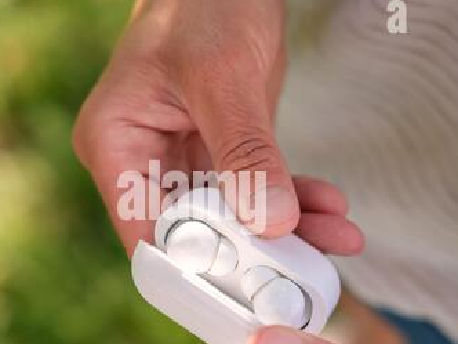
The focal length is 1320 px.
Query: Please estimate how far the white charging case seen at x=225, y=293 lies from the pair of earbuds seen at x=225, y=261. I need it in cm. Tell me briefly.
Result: Looks like 1.1cm.
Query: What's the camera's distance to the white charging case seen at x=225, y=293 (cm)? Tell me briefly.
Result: 39.8cm from the camera.
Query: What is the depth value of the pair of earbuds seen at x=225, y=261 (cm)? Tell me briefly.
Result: Looks like 39.3cm.
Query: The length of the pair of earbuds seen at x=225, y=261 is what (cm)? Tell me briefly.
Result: I'd say 4.8cm.
